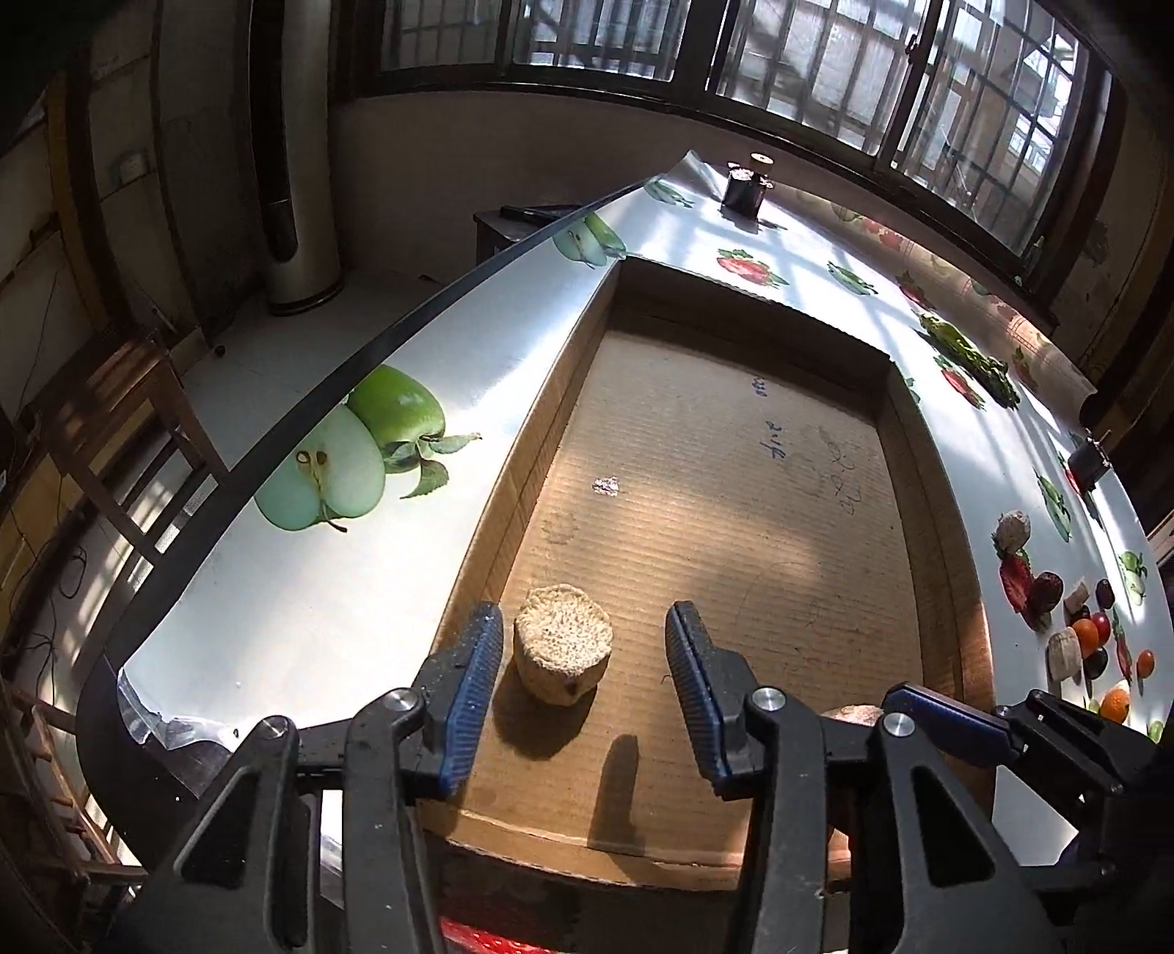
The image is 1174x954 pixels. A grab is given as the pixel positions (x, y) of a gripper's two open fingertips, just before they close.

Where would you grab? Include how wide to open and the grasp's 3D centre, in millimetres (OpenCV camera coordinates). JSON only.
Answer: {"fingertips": [[555, 550], [558, 764]], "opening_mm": 73, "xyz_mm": [-9, 49, 136]}

